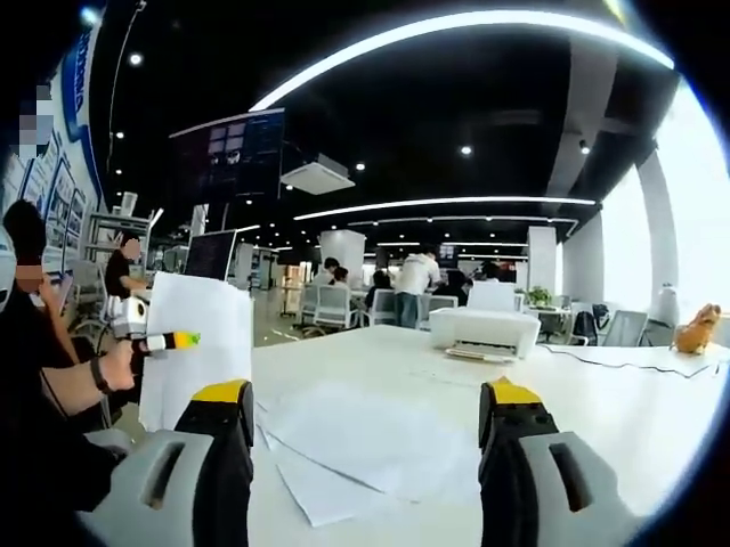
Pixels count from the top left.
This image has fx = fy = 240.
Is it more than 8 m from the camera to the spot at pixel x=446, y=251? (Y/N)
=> N.
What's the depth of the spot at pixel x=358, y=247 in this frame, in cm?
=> 559.9 cm.
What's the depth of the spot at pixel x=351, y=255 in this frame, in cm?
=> 547.7 cm.
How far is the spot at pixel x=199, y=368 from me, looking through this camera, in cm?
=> 30.1 cm.
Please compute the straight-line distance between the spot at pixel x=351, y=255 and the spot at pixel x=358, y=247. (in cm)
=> 27.9 cm.
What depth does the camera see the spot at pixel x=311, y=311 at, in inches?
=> 131.7 in.
